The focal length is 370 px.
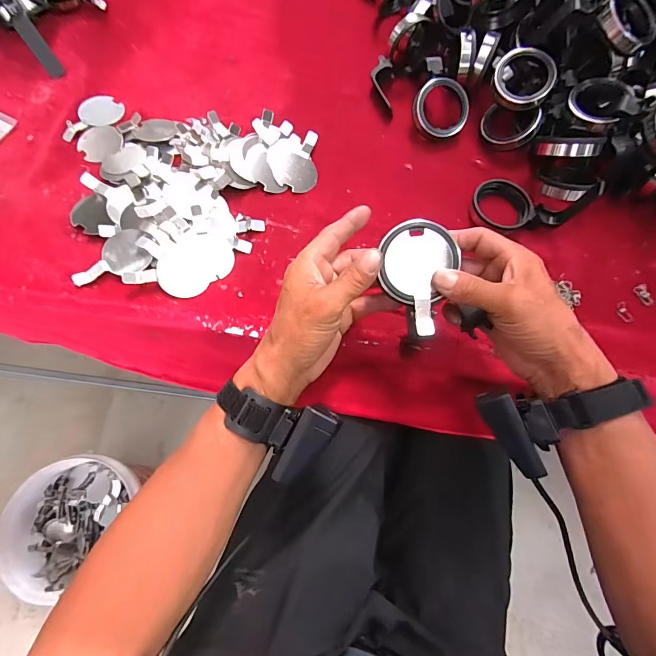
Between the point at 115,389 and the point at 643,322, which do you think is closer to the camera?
the point at 643,322

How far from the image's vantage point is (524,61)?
485 millimetres

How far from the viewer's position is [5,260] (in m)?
0.410

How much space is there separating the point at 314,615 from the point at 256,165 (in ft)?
1.570

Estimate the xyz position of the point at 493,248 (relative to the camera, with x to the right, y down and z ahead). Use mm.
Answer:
(139, -67, 314)

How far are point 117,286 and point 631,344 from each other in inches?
22.11

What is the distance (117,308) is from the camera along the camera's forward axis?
1.295 feet

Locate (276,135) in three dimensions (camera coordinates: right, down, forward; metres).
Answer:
(-0.065, -0.242, 0.471)

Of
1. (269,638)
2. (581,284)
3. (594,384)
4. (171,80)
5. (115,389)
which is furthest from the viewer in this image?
(115,389)

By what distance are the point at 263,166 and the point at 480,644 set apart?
21.91 inches

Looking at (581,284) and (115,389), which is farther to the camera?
(115,389)

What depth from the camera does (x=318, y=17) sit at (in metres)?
0.580

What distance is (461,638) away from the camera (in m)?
0.360

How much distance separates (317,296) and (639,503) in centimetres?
26.1

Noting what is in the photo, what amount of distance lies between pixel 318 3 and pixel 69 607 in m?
0.796

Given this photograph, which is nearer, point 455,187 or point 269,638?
point 269,638

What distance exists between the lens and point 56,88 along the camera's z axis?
1.646 ft

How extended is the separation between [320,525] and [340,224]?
287 mm

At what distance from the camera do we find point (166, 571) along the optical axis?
0.268 m

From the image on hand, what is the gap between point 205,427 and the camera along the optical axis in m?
0.296

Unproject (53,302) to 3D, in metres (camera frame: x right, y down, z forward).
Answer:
(-0.288, -0.027, 0.392)

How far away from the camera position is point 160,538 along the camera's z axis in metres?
0.269

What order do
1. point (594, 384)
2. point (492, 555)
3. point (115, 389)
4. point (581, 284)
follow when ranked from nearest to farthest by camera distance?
1. point (594, 384)
2. point (492, 555)
3. point (581, 284)
4. point (115, 389)
